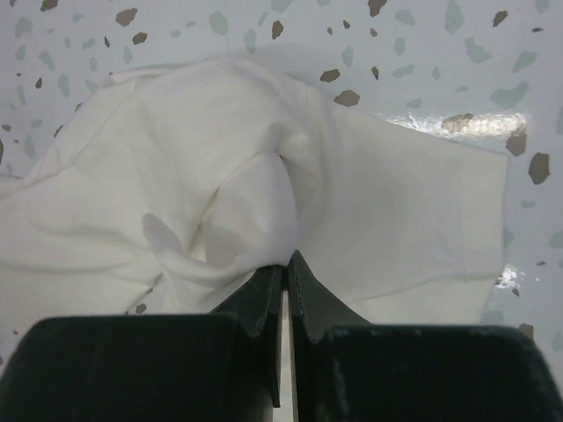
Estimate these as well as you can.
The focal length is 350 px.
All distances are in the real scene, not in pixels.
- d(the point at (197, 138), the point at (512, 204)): 20.9 cm
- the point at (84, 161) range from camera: 25.7 cm
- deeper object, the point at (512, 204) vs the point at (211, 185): The point at (512, 204)
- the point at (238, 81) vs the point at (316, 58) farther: The point at (316, 58)
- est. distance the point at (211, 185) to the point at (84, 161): 13.5 cm
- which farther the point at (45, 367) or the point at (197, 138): The point at (197, 138)
